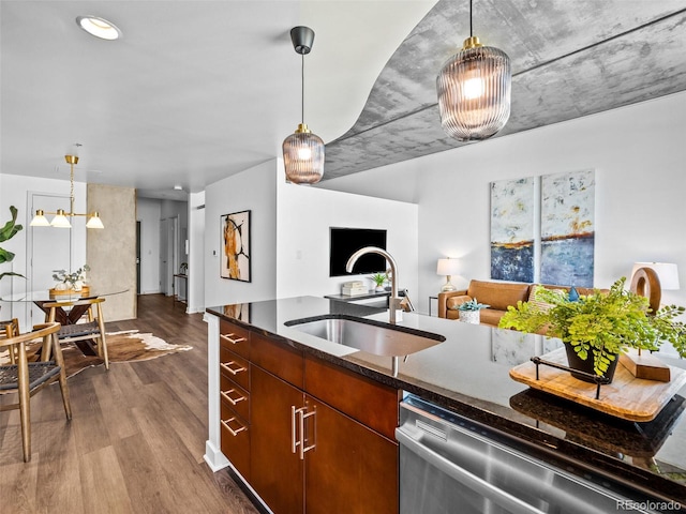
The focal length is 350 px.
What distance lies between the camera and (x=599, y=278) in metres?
4.19

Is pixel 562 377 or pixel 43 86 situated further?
pixel 43 86

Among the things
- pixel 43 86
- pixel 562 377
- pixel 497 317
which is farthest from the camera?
pixel 497 317

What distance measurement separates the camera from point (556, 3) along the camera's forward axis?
80.6 inches

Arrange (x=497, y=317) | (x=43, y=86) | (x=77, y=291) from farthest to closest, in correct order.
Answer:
(x=497, y=317), (x=77, y=291), (x=43, y=86)

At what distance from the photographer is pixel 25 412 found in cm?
208

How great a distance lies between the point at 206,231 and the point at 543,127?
5447mm

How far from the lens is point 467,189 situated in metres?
5.59

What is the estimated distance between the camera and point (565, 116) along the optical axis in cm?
410

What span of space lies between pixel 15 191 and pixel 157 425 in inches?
192

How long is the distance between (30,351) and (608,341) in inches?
221

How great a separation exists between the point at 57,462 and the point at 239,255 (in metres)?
3.20

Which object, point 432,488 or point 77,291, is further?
point 77,291

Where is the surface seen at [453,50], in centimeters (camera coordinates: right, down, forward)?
(79, -146, 247)

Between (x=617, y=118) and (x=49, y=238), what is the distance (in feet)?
26.0

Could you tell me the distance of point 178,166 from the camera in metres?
4.85

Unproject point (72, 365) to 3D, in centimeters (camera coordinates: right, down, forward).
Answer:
(-293, 118, 377)

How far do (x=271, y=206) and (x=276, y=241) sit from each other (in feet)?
1.54

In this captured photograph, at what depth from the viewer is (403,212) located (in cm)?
608

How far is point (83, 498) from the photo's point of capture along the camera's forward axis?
1.79m

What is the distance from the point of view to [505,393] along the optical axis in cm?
83

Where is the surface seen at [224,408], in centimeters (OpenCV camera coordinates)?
(-67, 85, 196)
